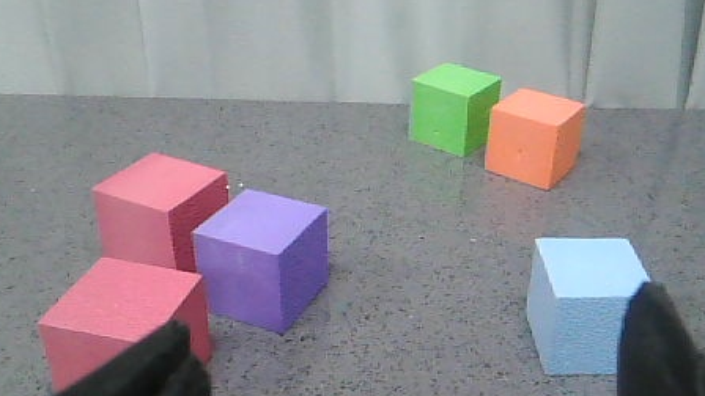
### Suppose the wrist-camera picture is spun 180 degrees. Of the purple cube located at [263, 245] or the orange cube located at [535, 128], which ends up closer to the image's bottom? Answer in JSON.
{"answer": "the orange cube"}

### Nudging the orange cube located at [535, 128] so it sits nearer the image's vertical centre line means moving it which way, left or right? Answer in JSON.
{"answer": "left"}

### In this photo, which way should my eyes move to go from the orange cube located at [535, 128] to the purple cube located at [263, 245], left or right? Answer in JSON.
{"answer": "left"}

